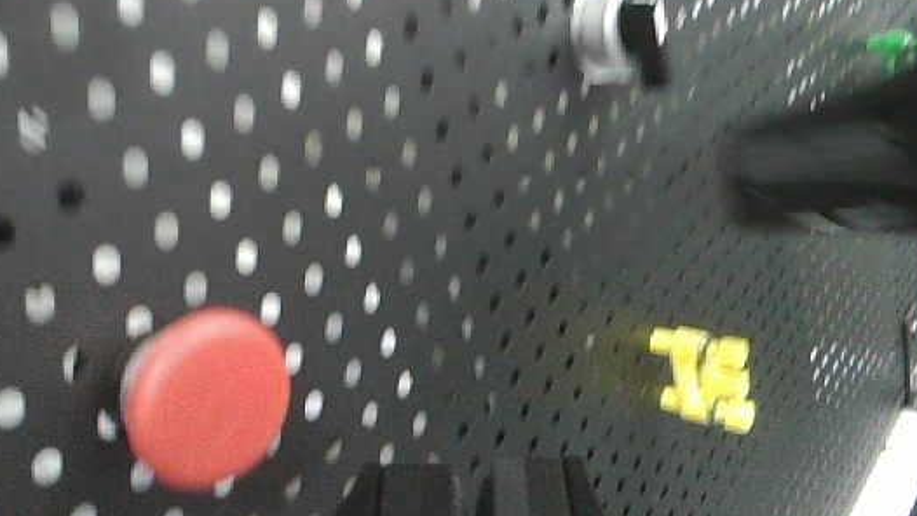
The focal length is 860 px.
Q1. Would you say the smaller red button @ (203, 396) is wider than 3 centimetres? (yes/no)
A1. Yes.

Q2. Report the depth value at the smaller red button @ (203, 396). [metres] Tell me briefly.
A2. The smaller red button @ (203, 396) lies at roughly 0.197 metres from the camera.

